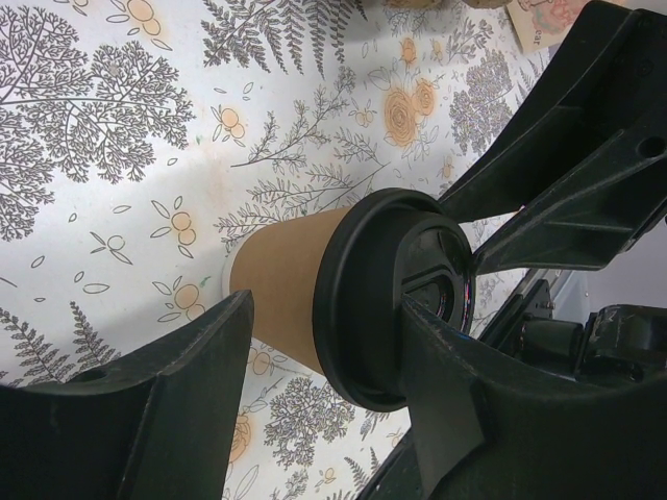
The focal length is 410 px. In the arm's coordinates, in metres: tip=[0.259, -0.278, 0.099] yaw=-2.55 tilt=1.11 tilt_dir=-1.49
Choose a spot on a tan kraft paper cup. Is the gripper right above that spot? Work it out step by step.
Tan kraft paper cup: at (274, 265)
Spot straight below the gripper: (321, 303)
Offset right in the picture: about 0.002 m
Offset up in the picture: about 0.013 m
Picture right, in the arm's axes = (cos(yaw), sin(yaw)) = (cos(-2.55), sin(-2.55)) = (-0.830, -0.558)
Picture up, in the arm's axes = (-sin(yaw), cos(yaw)) = (0.558, -0.830)
Move = offset right * picture right + offset up * picture up = 0.002 * (-0.830, -0.558) + 0.013 * (0.558, -0.830) = (0.006, -0.012) m
Goal = tip + move = (0.259, -0.278) + (0.006, -0.012) = (0.265, -0.290) m
Length of the move = sqrt(0.006^2 + (-0.012)^2) = 0.013 m
Lined up (within 0.02 m)? 0.013 < 0.02, so yes
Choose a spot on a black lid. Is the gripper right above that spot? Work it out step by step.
Black lid: at (394, 247)
Spot straight below the gripper: (321, 303)
Offset right in the picture: about 0.010 m
Offset up in the picture: about 0.020 m
Picture right, in the arm's axes = (cos(yaw), sin(yaw)) = (cos(-2.55), sin(-2.55)) = (-0.830, -0.558)
Picture up, in the arm's axes = (-sin(yaw), cos(yaw)) = (0.558, -0.830)
Move = offset right * picture right + offset up * picture up = 0.010 * (-0.830, -0.558) + 0.020 * (0.558, -0.830) = (0.003, -0.022) m
Goal = tip + move = (0.259, -0.278) + (0.003, -0.022) = (0.262, -0.300) m
Length of the move = sqrt(0.003^2 + (-0.022)^2) = 0.022 m
Lined up (within 0.02 m)? 0.022 >= 0.02, so no
